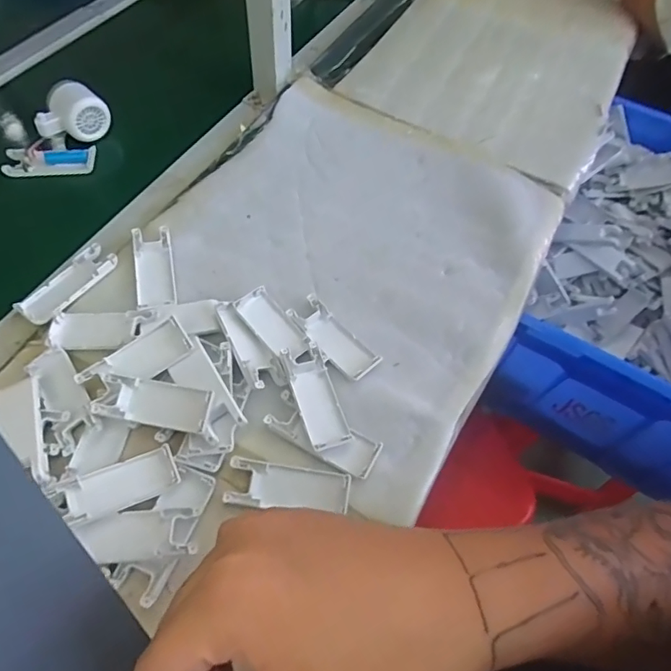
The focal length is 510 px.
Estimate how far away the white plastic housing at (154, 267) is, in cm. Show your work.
Endpoints: (138, 228), (145, 307)
Physical size ~ 8.5 cm
Apparent size = sqrt((145 - 138)**2 + (307 - 228)**2) = 79 px
Depth = focal length * physical size / apparent size = 510 * 8.5 / 79 = 54.9 cm
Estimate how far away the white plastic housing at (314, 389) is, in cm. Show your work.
Endpoints: (291, 351), (327, 447)
Physical size ~ 9.6 cm
Apparent size = sqrt((327 - 291)**2 + (447 - 351)**2) = 103 px
Depth = focal length * physical size / apparent size = 510 * 9.6 / 103 = 47.5 cm
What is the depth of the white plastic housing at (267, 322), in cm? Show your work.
Endpoints: (245, 295), (298, 357)
Physical size ~ 8.3 cm
Apparent size = sqrt((298 - 245)**2 + (357 - 295)**2) = 82 px
Depth = focal length * physical size / apparent size = 510 * 8.3 / 82 = 51.6 cm
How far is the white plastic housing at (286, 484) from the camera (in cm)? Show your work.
Endpoints: (226, 492), (346, 511)
Physical size ~ 10.5 cm
Apparent size = sqrt((346 - 226)**2 + (511 - 492)**2) = 121 px
Depth = focal length * physical size / apparent size = 510 * 10.5 / 121 = 44.3 cm
